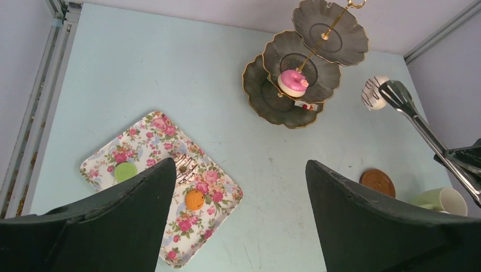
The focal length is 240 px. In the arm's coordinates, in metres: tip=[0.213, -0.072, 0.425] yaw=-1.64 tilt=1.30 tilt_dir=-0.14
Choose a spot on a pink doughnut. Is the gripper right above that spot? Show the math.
Pink doughnut: at (292, 83)
Going straight down, the gripper lands at: (192, 220)
Error right in the picture ≈ 0.188 m
Error up in the picture ≈ 0.276 m
Picture right, in the arm's axes = (cos(yaw), sin(yaw)) = (cos(-1.64), sin(-1.64)) = (-0.069, -0.998)
Picture up, in the arm's axes = (-sin(yaw), cos(yaw)) = (0.998, -0.069)
Move = error right × picture right + error up × picture up = 0.188 × (-0.069, -0.998) + 0.276 × (0.998, -0.069) = (0.262, -0.207) m
Target = tip + move = (0.213, -0.072) + (0.262, -0.207) = (0.475, -0.279) m
Distance to move = √(0.262² + (-0.207)²) = 0.334 m
Lined up (within 0.02 m)? 0.334 ≥ 0.02, so no
